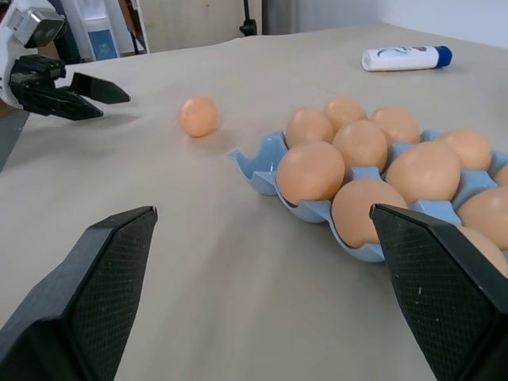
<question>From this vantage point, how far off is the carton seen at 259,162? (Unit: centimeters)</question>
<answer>approximately 25.9 cm</answer>
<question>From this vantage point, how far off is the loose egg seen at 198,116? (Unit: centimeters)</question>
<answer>approximately 32.3 cm</answer>
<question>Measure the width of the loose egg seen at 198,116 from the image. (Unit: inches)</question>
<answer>approximately 1.6 in</answer>
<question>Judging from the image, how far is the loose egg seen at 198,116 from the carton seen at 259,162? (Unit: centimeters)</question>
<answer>approximately 10.3 cm</answer>
